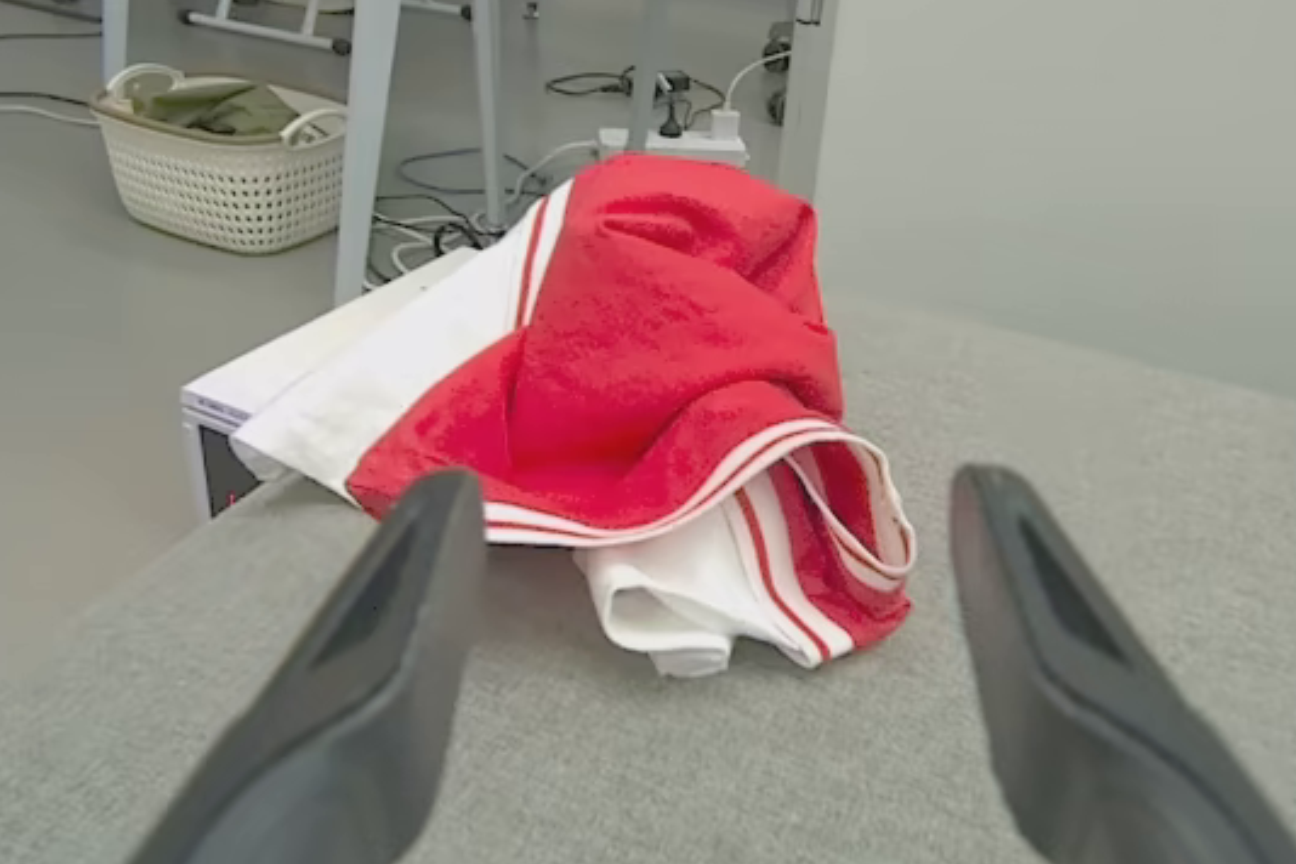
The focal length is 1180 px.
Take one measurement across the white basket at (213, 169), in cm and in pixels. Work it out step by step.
Real size ≈ 21.7 cm
Edge pixels: (201, 243), (229, 75)
Size in pixels = √((229 - 201)² + (243 - 75)²) = 170 px
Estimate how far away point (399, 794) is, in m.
0.08
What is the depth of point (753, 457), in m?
0.31
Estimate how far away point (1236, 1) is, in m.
0.65
